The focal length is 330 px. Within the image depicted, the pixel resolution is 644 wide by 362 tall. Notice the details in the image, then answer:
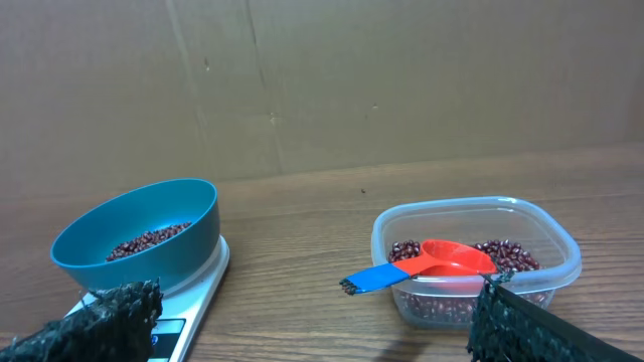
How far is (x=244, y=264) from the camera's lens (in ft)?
1.353

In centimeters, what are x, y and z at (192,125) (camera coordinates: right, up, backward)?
(-24.8, 10.6, -63.7)

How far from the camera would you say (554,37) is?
50.6 centimetres

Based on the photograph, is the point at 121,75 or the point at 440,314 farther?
the point at 121,75

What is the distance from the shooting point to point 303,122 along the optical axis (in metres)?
0.610

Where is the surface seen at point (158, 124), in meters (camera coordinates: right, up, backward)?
(-0.319, 0.110, -0.644)

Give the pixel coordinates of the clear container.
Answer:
(443, 310)

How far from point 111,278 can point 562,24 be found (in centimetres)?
68.0

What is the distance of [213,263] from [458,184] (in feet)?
1.240

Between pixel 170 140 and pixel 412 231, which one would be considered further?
pixel 170 140

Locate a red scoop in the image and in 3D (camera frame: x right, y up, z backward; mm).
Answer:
(443,260), at (107, -70, -281)

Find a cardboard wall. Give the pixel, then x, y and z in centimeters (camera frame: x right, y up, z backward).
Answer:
[322, 80], at (0.6, 17.4, -57.5)

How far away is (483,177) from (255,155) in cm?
41.3

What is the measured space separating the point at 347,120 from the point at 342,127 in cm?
1.6

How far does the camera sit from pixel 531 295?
0.241 m

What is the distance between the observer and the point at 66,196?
74.3cm

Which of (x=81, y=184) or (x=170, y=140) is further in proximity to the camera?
(x=81, y=184)

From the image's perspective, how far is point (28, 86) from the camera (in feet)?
2.105

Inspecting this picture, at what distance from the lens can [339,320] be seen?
314 mm

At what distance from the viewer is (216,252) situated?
15.11 inches
